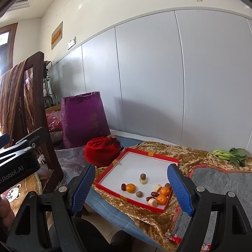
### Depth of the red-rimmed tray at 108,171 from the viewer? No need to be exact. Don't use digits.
Four hundred sixty-three millimetres.

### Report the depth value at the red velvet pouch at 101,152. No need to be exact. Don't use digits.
Five hundred two millimetres.

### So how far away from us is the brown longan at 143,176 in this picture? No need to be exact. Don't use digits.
Three hundred ninety-nine millimetres.

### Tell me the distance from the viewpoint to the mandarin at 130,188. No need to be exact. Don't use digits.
Three hundred sixty-two millimetres.

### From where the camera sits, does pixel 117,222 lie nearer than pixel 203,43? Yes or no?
Yes.

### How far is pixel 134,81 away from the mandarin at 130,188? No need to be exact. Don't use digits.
Five hundred fifty-four millimetres.

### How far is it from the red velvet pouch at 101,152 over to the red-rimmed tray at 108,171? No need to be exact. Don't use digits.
Ninety millimetres.

